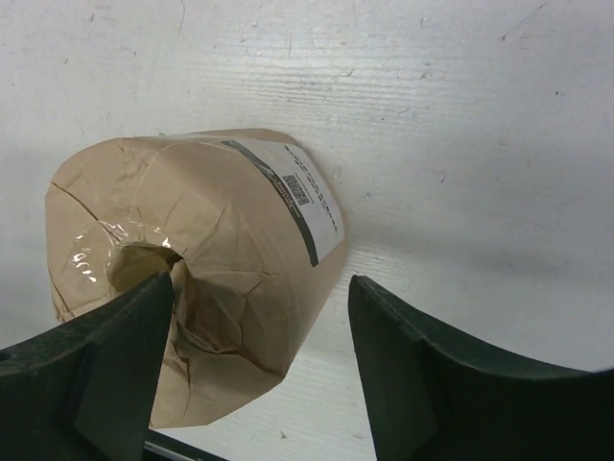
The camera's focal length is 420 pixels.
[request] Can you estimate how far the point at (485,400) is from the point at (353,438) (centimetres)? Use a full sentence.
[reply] As the crow flies, the point at (353,438) to the point at (485,400) is 23.2 centimetres.
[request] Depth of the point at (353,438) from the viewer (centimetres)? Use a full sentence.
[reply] The point at (353,438) is at a depth of 26.5 centimetres.
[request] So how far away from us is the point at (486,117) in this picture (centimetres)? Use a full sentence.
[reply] The distance from the camera to the point at (486,117) comes out to 20.8 centimetres.
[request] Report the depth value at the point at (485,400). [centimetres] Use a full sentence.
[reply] Along the camera's viewing axis, the point at (485,400) is 6.0 centimetres out.
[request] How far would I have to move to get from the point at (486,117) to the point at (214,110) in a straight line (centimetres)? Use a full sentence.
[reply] The distance separating the point at (486,117) and the point at (214,110) is roughly 14.6 centimetres.
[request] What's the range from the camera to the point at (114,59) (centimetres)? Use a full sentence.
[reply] As far as I can tell, the point at (114,59) is 25.0 centimetres from the camera.
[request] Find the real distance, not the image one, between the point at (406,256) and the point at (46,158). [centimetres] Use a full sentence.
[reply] The distance of the point at (406,256) from the point at (46,158) is about 25.3 centimetres.
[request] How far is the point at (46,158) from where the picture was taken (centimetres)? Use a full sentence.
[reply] The z-distance from the camera to the point at (46,158) is 28.0 centimetres.
